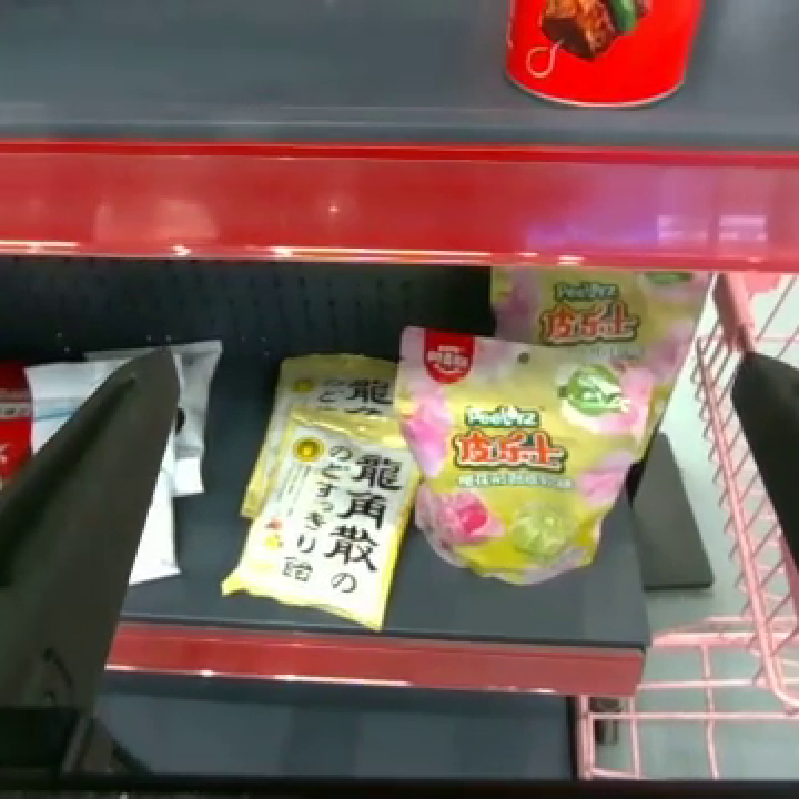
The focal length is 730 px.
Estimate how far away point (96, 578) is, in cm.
9.4
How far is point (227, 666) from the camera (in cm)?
58.8
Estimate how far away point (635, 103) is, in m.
0.252
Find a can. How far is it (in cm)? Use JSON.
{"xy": [600, 52], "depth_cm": 23.9}
